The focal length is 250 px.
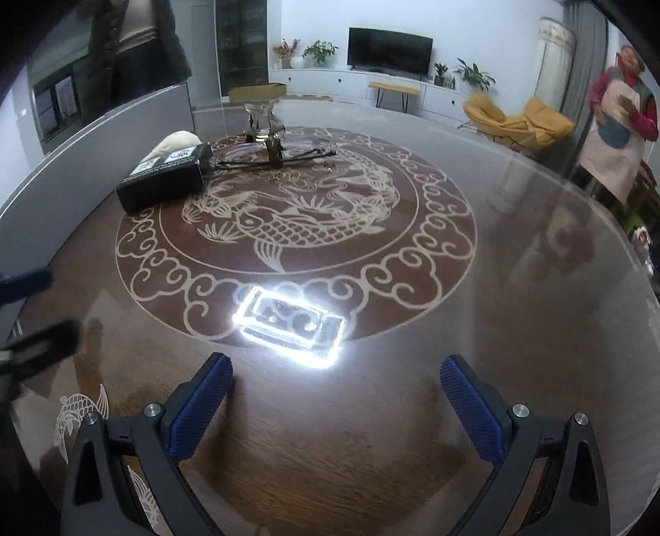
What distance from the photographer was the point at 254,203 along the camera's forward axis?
0.650 feet

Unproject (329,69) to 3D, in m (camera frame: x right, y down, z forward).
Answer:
(-0.028, -2.245, 1.963)

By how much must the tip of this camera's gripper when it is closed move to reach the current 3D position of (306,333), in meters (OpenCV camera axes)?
(-0.014, -0.011, 0.001)

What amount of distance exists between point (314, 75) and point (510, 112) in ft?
6.79

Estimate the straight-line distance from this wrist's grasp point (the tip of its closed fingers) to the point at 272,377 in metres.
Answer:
0.03

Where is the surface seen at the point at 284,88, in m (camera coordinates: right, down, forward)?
(-0.532, -2.147, 2.153)

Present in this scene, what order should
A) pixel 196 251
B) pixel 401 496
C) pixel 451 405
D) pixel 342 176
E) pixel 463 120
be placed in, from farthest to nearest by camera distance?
1. pixel 463 120
2. pixel 342 176
3. pixel 196 251
4. pixel 451 405
5. pixel 401 496

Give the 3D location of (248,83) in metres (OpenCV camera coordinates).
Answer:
(-1.020, -2.448, 2.268)

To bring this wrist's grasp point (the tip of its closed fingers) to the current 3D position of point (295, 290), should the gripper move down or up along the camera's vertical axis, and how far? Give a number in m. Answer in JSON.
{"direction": "up", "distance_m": 0.032}

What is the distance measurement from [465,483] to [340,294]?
124 millimetres

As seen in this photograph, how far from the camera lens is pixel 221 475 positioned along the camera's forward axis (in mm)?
82

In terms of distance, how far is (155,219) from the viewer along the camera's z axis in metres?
0.19

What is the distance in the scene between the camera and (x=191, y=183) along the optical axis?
199mm

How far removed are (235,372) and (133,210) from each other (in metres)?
0.21

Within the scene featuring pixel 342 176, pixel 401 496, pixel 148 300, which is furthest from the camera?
pixel 342 176

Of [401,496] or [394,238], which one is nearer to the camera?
[401,496]

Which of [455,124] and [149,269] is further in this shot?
[455,124]

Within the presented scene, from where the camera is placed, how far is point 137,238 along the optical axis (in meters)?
0.17

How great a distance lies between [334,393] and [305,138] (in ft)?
0.99

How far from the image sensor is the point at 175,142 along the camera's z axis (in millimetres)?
221

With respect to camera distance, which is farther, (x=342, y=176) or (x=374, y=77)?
(x=374, y=77)

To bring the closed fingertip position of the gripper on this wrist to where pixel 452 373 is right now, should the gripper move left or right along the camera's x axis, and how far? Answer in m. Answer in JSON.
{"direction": "right", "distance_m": 0.051}

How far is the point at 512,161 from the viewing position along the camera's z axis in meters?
0.32

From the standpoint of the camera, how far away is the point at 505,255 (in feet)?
0.56

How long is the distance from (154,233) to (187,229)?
3.6 centimetres

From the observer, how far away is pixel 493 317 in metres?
0.14

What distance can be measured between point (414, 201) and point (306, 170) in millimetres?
109
